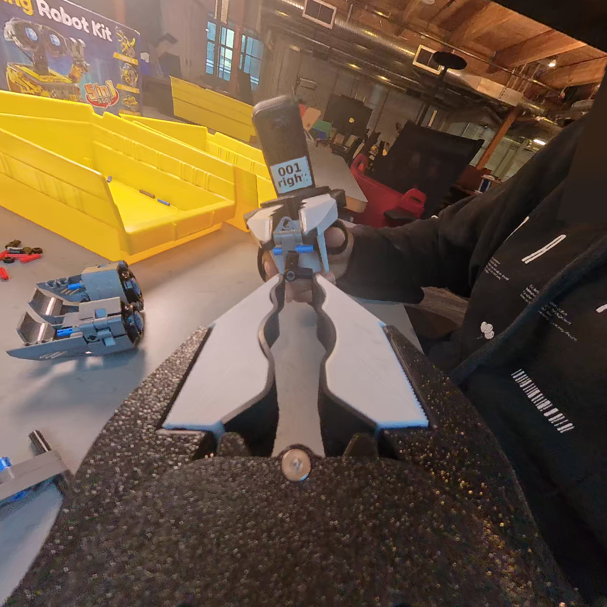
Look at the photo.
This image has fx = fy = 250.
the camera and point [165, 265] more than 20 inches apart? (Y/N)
N

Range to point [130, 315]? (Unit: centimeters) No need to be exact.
19 centimeters

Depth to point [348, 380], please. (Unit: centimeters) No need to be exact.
8 centimeters

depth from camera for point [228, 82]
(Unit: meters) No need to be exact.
3.55 meters

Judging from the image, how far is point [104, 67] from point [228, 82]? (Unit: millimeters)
4102 millimeters

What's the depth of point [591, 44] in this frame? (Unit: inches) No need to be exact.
113 inches

